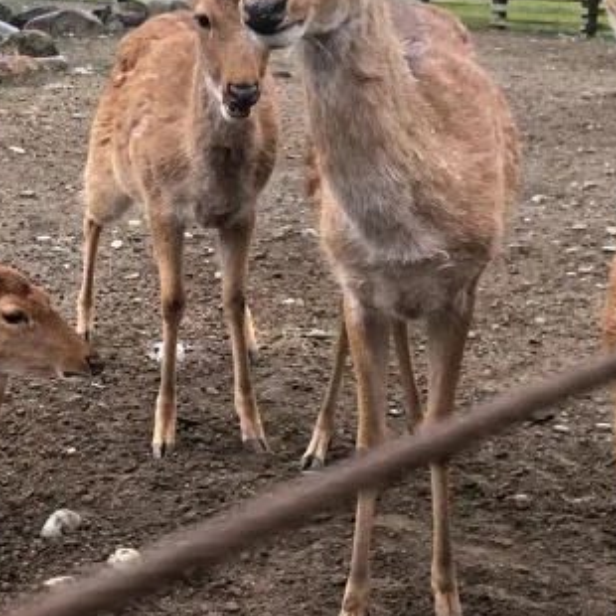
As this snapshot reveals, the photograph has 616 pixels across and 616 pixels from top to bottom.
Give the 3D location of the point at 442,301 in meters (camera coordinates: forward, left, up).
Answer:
(3.65, -0.42, 0.02)

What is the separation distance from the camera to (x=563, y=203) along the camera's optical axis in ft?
25.1

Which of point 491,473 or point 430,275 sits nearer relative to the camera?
point 430,275

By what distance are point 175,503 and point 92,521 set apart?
1.01 ft

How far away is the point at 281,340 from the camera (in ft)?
19.1

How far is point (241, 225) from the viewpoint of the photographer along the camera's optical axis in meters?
5.03

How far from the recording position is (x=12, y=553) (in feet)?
13.0

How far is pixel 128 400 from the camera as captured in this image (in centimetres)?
517

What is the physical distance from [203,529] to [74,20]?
17894 millimetres

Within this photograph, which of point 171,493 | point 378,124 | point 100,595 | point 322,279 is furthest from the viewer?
point 322,279

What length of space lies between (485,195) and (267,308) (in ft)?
8.41

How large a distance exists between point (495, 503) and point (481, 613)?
2.24 feet

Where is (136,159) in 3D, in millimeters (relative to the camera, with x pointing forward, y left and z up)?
(5254, 764, 660)

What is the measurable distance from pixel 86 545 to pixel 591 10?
14389mm

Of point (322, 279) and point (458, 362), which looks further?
point (322, 279)

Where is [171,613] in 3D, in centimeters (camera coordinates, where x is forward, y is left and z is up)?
(359, 41, -92)

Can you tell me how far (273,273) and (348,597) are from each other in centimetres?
345

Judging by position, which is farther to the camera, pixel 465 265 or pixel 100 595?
pixel 465 265

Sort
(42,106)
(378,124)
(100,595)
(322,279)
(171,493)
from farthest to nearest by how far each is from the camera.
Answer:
(42,106) → (322,279) → (171,493) → (378,124) → (100,595)

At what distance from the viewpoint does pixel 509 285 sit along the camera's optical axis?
6248mm

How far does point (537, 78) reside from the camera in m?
12.8

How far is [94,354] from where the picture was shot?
14.5 feet

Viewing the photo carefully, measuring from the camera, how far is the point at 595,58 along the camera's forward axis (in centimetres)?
1428
